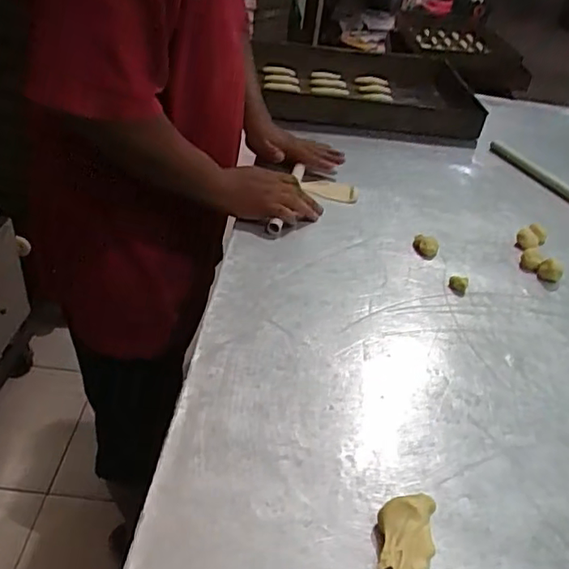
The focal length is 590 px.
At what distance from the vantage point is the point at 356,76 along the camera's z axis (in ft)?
4.321

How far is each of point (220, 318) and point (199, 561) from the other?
0.280 meters

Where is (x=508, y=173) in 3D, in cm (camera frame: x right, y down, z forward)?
(42.7, -21.1, 111.4)

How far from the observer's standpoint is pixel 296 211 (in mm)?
858

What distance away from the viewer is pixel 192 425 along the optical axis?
555mm

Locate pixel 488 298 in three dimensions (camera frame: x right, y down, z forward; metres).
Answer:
(0.273, 0.019, 0.783)

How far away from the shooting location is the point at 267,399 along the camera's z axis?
59.5 cm

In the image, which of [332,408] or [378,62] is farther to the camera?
[378,62]

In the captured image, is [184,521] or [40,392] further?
[40,392]

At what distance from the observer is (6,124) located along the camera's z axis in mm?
1354

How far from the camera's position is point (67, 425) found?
1.480m

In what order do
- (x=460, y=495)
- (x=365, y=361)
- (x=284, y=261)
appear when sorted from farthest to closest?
(x=284, y=261)
(x=365, y=361)
(x=460, y=495)

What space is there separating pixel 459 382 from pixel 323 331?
0.535 ft

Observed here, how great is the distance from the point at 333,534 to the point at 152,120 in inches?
19.18

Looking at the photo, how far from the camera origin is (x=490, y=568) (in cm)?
48.1

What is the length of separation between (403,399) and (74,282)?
1.240 metres

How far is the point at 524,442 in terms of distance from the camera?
589 mm

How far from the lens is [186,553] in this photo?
1.518 feet

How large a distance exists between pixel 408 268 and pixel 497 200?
0.979ft

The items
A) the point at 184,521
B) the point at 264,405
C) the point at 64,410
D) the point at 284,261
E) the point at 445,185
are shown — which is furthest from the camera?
the point at 64,410

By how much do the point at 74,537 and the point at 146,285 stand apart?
63.7 cm

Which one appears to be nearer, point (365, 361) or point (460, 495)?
point (460, 495)

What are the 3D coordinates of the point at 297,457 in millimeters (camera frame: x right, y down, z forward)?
(12, 162, 547)
